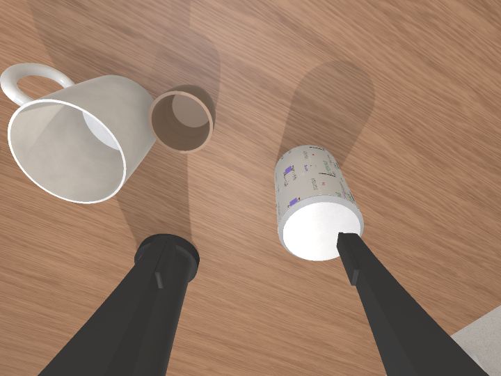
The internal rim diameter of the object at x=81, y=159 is 87 millimeters.
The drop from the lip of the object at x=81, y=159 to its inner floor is 99 millimeters.
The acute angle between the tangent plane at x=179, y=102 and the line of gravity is 90 degrees.
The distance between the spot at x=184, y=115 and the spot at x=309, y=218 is 171 millimeters.
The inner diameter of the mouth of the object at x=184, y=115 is 53 millimeters.
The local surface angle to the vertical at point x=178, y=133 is 8 degrees.
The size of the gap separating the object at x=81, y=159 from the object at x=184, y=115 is 6 millimeters.
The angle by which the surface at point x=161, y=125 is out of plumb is 4 degrees.
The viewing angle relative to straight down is 32 degrees.
